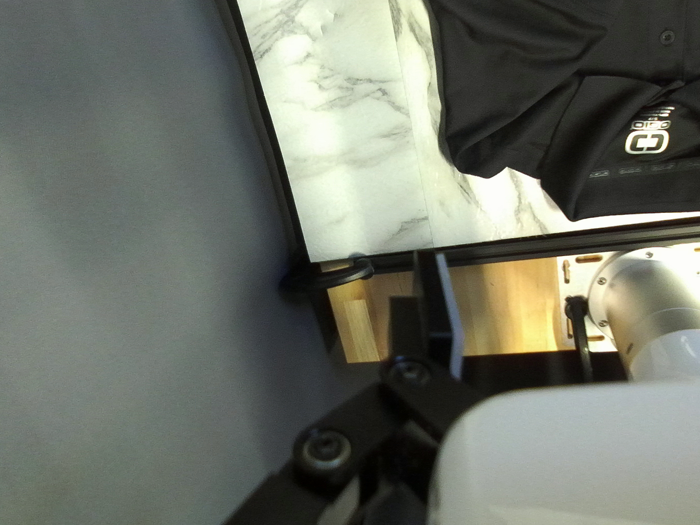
Operator: Which of the spot at (x=322, y=412) and the spot at (x=608, y=218) is the camera farther from?
Robot: spot at (x=322, y=412)
Operator: Report the depth value at the spot at (x=150, y=460). (in centimeters) Digits only.
Robot: 41.3
Operator: farther from camera: the spot at (x=68, y=469) or the spot at (x=418, y=292)?
Robot: spot at (x=68, y=469)
Operator: How far does the spot at (x=174, y=280) lie from the point of view of this shot in centimeters? Digits only.
Robot: 46.4
